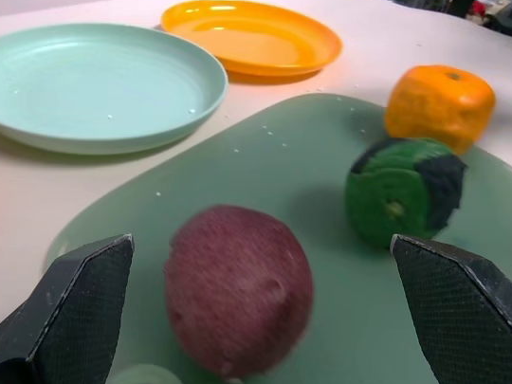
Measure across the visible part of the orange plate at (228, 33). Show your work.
True size ≈ 19.3 cm
Endpoints: (162, 22), (338, 53)
Apparent size = √((338 − 162)² + (53 − 22)²) = 179 px
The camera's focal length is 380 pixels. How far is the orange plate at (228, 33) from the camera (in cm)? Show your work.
Distance = focal length × true size ÷ apparent size = 380 × 19.3 ÷ 179 = 41.0 cm
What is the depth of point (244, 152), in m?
0.26
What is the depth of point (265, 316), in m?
0.12
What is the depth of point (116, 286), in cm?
8.8
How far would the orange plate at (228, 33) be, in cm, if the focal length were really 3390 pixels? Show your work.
Distance = focal length × true size ÷ apparent size = 3390 × 19.3 ÷ 179 = 365.5 cm
